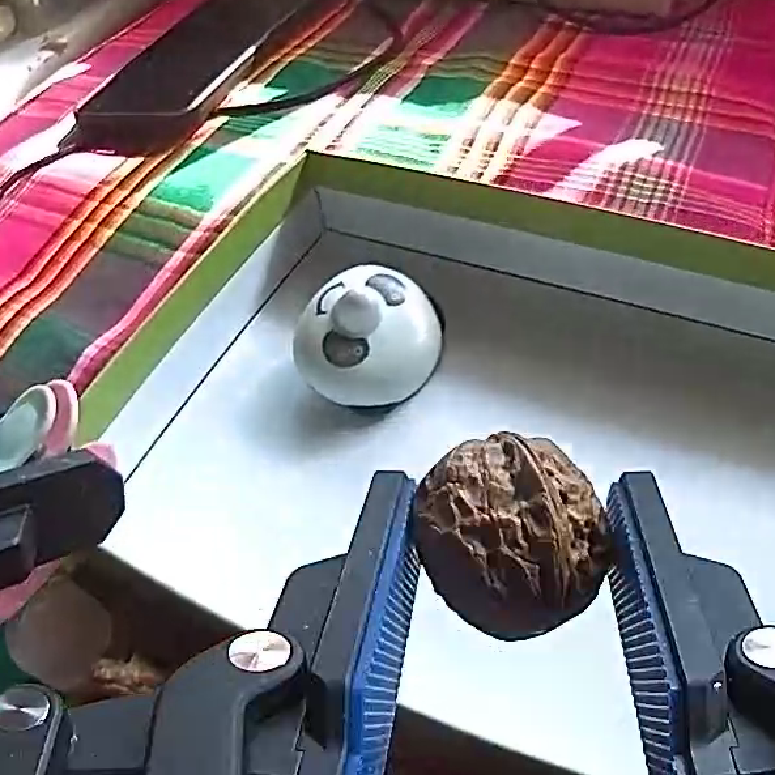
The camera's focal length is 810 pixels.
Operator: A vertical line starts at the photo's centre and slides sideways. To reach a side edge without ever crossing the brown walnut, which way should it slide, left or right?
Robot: Left.
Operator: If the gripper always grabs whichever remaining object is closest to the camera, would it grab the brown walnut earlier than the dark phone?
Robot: Yes.
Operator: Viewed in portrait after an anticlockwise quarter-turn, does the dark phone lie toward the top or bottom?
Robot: Bottom.
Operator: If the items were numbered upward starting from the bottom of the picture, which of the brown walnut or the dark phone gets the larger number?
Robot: The dark phone.
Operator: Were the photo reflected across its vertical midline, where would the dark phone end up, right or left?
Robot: Right.
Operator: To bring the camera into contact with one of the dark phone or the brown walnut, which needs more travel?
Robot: The dark phone.
